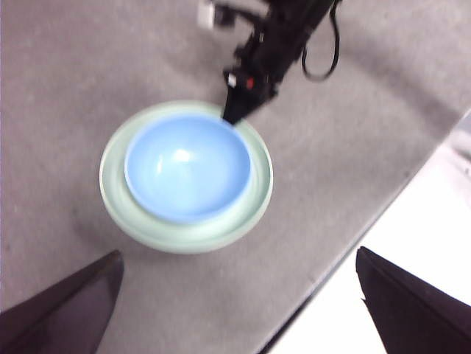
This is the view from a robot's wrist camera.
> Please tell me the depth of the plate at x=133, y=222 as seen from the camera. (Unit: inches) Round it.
The depth is 15 inches.
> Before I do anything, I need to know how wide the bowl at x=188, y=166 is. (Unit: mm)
My estimate is 146 millimeters.
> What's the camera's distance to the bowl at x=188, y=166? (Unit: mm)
The camera is 426 millimeters from the bowl at x=188, y=166.
